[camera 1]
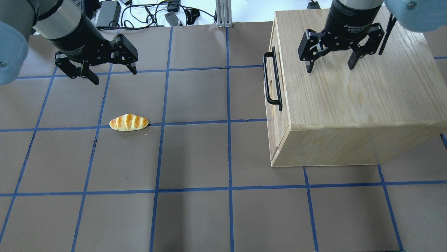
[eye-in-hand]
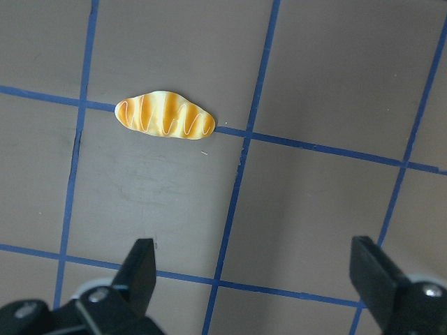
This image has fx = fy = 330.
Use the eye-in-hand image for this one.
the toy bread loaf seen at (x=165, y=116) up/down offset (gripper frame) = Up by 4.7 cm.
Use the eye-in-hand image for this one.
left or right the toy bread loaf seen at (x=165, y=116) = Left.
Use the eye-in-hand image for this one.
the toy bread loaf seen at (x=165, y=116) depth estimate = 42.9 cm.
